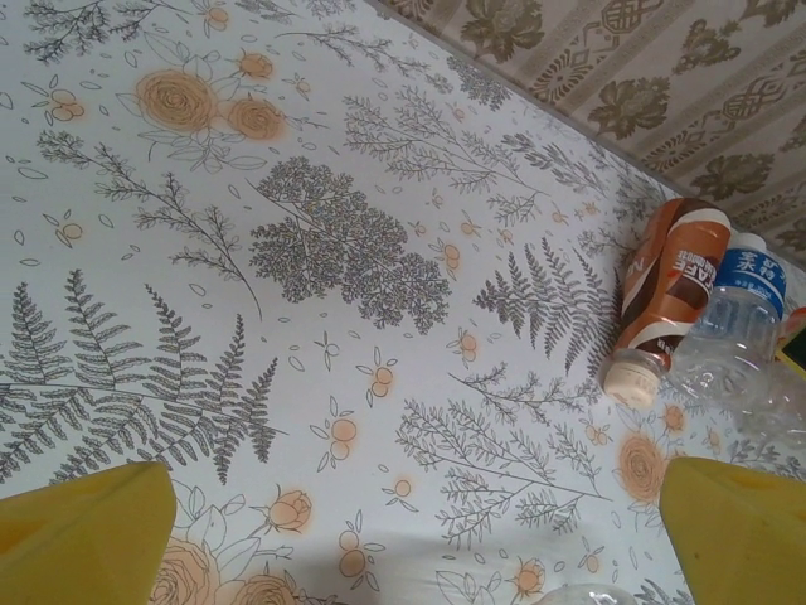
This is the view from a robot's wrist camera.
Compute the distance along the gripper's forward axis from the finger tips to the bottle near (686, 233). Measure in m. 0.264 m along the approach axis.
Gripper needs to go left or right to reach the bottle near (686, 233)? right
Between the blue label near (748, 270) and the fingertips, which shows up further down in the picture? In the picture, the fingertips appear further down.
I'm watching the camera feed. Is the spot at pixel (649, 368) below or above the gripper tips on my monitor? The spot at pixel (649, 368) appears above the gripper tips in the picture.
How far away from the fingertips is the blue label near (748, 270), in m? Close to 0.380 m.
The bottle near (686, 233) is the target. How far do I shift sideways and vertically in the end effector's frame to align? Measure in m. To line the gripper up with the bottle near (686, 233) in its own frame, it should move 0.196 m to the right and 0.035 m down.
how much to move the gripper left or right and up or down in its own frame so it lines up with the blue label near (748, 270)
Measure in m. The gripper should go 0.256 m to the right and 0.066 m down.
